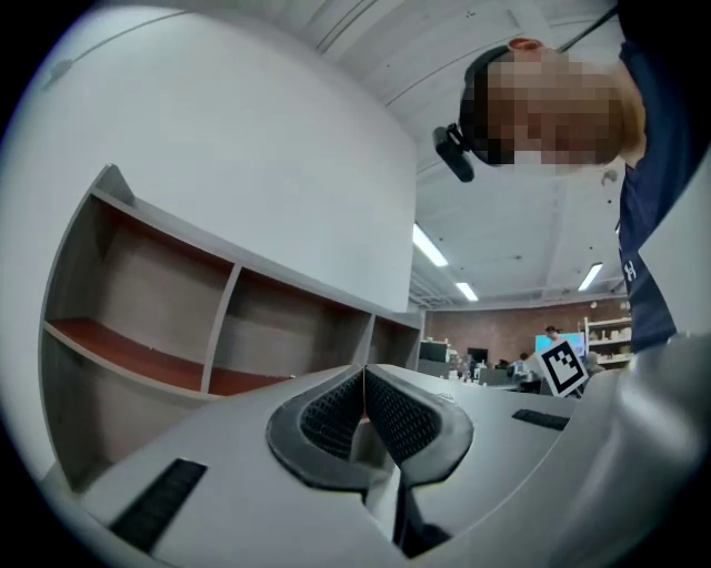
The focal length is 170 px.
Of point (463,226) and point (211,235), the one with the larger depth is point (463,226).
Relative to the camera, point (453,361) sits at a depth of 236 cm.
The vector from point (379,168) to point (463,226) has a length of 215 cm.
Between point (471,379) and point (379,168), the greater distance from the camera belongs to point (471,379).
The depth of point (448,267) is 359 cm.
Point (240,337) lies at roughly 32 cm from the camera.
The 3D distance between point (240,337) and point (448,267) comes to 401 cm.
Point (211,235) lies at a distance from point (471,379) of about 304 cm.
